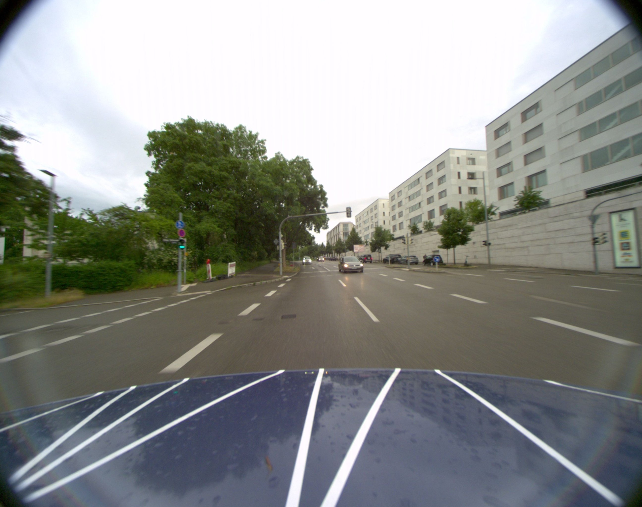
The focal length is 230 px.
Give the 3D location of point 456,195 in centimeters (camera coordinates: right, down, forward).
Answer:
(2532, -1149, 4256)

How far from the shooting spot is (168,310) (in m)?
7.87

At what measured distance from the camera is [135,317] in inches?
277

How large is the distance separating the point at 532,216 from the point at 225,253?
104 feet

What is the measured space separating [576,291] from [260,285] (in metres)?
14.3

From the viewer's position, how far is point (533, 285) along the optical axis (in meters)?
10.3

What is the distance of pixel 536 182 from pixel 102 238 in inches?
1715

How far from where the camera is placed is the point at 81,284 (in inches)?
495

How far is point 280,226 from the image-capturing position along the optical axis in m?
24.1

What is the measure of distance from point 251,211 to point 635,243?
3286cm

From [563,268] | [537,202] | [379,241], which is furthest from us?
[379,241]

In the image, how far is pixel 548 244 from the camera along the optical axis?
75.1 feet

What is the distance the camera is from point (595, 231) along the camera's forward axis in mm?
19440

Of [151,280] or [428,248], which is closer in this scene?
[151,280]

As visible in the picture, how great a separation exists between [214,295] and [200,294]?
1.10m

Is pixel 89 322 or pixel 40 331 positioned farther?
pixel 89 322

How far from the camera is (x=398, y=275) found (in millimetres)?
16099

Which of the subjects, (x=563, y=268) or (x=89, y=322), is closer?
(x=89, y=322)

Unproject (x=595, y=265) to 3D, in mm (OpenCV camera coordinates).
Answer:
(20833, 680, 17193)

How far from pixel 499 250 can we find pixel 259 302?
31.5 metres

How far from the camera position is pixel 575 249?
68.2ft

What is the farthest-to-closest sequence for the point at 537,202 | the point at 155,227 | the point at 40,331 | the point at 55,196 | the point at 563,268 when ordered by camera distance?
1. the point at 537,202
2. the point at 563,268
3. the point at 155,227
4. the point at 55,196
5. the point at 40,331

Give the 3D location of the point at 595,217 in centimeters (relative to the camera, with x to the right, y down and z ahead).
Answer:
(2087, -292, 1723)
